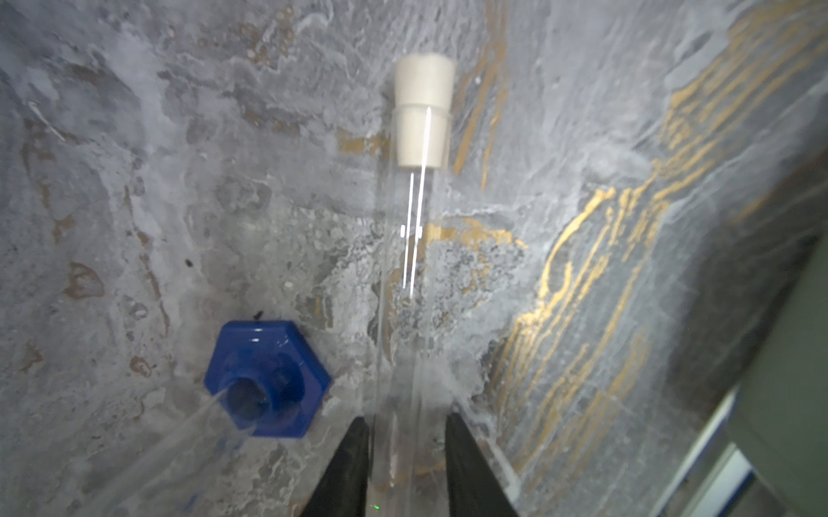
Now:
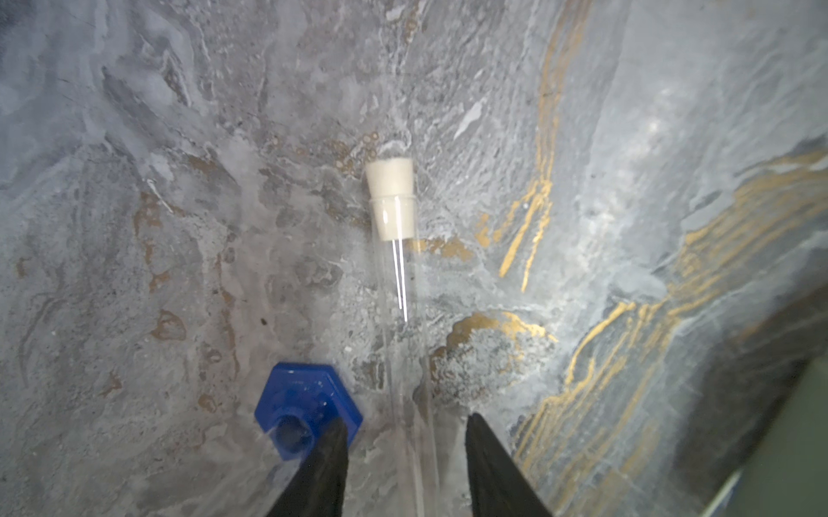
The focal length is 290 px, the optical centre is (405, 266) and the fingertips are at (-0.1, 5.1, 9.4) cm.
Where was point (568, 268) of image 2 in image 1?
[534, 154]
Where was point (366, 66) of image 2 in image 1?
out of view
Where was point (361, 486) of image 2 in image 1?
[321, 441]
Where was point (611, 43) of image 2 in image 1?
out of view
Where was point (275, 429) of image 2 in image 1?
[225, 393]
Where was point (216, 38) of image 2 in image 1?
out of view
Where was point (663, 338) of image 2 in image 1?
[649, 228]
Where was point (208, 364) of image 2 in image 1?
[134, 321]
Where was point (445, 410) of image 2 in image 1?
[405, 345]
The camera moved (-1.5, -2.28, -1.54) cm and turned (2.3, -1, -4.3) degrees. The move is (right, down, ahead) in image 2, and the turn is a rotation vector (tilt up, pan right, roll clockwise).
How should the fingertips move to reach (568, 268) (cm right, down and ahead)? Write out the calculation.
In image 1: (534, 154)
Lens distortion: small
Corrected for the turn = (534, 154) rotated by (-2.3, 1, 4.3) degrees = (546, 176)
Shift in y = 176 - 268 = -92 px
Pixels from centre = 176 - 266 = -90 px
Depth = (focal length × move down - pixels from centre × move ahead) / shift = (290 × (-2.28) - (-90) × (-1.54)) / (-92) = (-661.2 - 138.6) / (-92) = -799.8 / (-92) = 8.7 cm
Right of the camera = (x - centre x) × depth / focal length = (568 - 405) × 8.7 / 290 = 4.9 cm
Down from the camera = (y - centre y) × depth / focal length = (268 - 266) × 8.7 / 290 = 0.1 cm
Offset = (right, down, depth) - fingertips = (4.9, 0.1, 8.7) - (-0.1, 5.1, 9.4) = (5.0, -5.0, -0.7) cm
Is that point where the fingertips would close? no
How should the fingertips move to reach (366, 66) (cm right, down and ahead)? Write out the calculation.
In image 1: out of view, so can't triangulate
Depth ≈ 9.4 cm
Right of the camera ≈ -1.3 cm
Down from the camera ≈ -6.0 cm
Offset = (right, down, depth) - fingertips = (-1.3, -6.0, 9.4) - (-0.1, 5.1, 9.4) = (-1.2, -11.1, 0.0) cm
Is that point where the fingertips would close? no
